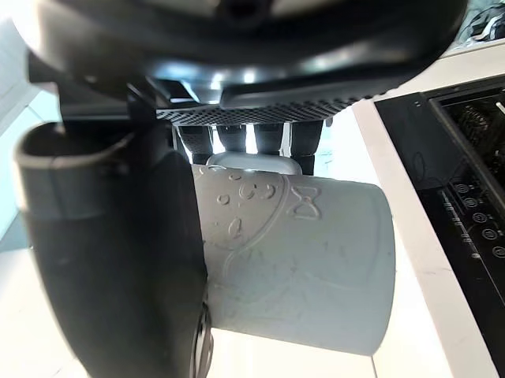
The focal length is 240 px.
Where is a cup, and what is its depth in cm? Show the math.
Pixel: (304, 268)
Endpoints: (274, 338), (302, 175)
Size in the image = √((302 - 274)² + (338 - 175)²) = 165 px
Real size ≈ 5.5 cm
Depth = focal length × real size / size in the image = 240 × 5.5 / 165 = 8.0 cm
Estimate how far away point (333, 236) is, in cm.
7.5
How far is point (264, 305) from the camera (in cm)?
7.4
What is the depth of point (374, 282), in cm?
7.1
